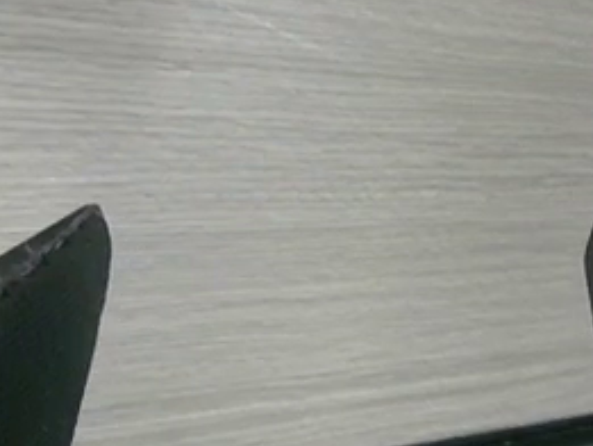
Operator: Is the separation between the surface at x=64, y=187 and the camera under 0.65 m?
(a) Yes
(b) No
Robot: (a)
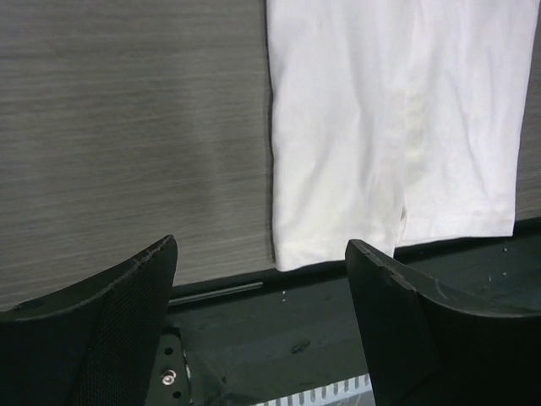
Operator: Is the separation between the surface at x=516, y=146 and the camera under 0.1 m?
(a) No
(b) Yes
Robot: (a)
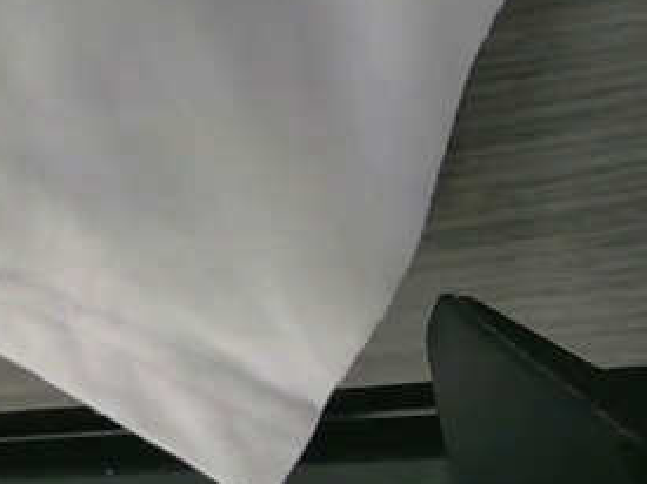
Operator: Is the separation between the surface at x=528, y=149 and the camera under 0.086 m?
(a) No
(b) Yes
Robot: (a)
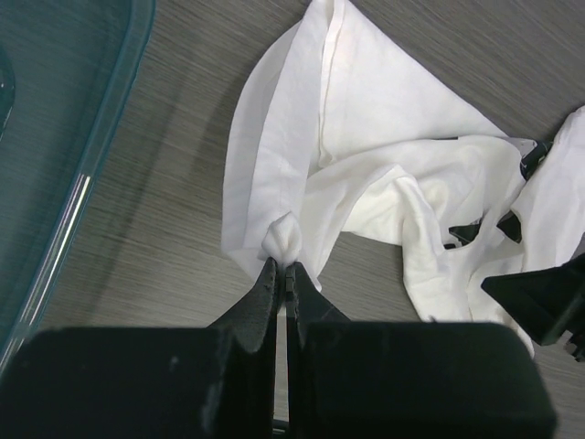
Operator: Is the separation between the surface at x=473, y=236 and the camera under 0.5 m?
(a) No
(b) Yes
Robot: (b)
